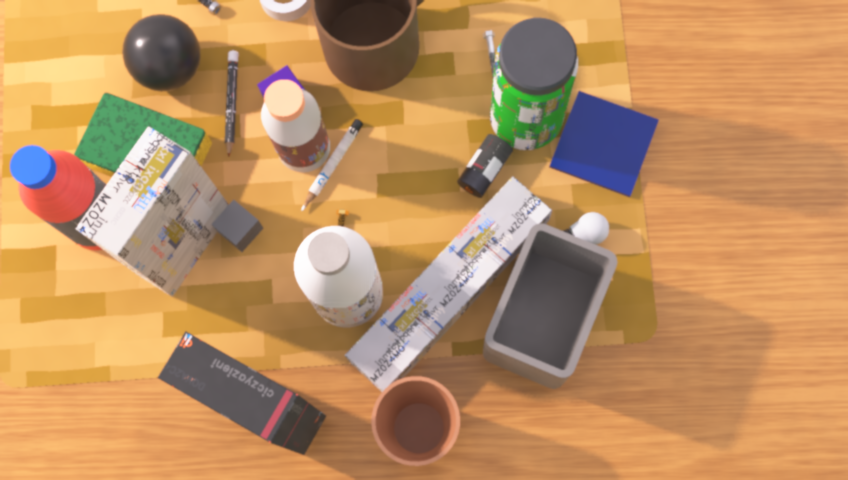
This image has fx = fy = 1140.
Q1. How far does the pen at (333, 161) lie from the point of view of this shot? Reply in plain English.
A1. Around 39.2 in.

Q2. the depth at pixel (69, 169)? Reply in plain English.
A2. I'd estimate 34.2 in.

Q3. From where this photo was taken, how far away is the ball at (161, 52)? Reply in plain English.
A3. The ball at (161, 52) sits about 37.9 in away.

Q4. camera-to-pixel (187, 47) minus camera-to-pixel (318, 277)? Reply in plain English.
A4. by 5.2 in

